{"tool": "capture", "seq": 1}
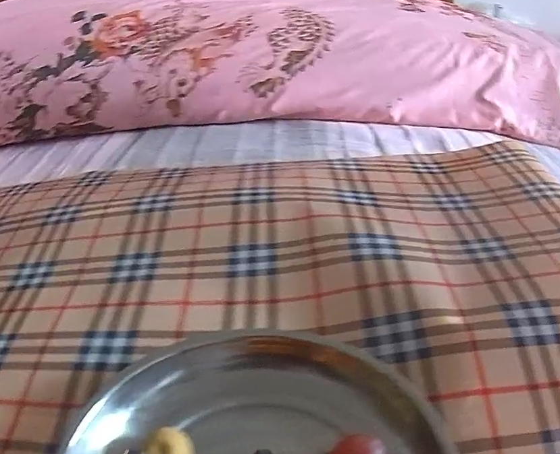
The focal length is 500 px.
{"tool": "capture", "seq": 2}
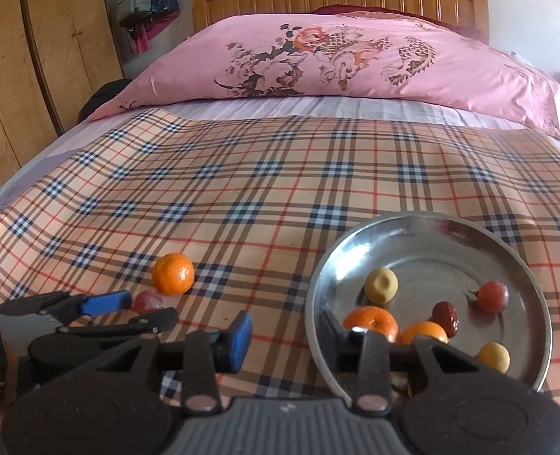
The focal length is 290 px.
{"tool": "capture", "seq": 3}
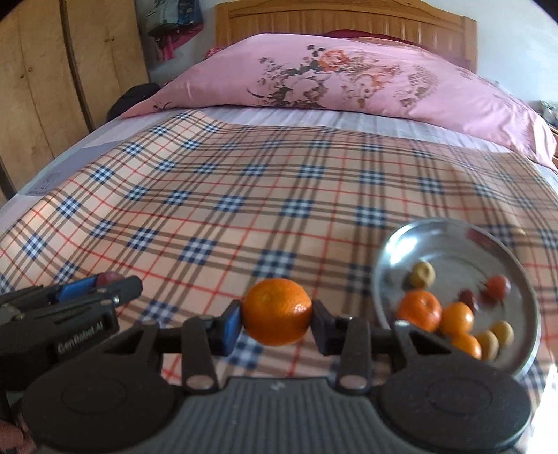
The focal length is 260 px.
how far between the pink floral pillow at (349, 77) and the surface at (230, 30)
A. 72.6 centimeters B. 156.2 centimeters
B. 156.2 centimeters
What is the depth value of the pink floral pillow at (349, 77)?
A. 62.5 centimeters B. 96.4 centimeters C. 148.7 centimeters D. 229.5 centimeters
A. 62.5 centimeters
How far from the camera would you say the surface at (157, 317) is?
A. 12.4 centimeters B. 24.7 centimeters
B. 24.7 centimeters
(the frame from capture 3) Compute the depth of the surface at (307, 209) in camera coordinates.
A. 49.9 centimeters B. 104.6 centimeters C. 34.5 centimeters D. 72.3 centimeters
C. 34.5 centimeters
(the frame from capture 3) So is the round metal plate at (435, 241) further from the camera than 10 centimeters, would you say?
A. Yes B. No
A. Yes
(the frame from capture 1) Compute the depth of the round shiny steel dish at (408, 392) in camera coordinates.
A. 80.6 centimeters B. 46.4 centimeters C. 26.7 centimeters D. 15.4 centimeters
C. 26.7 centimeters
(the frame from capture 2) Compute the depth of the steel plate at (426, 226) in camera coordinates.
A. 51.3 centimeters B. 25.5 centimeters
B. 25.5 centimeters
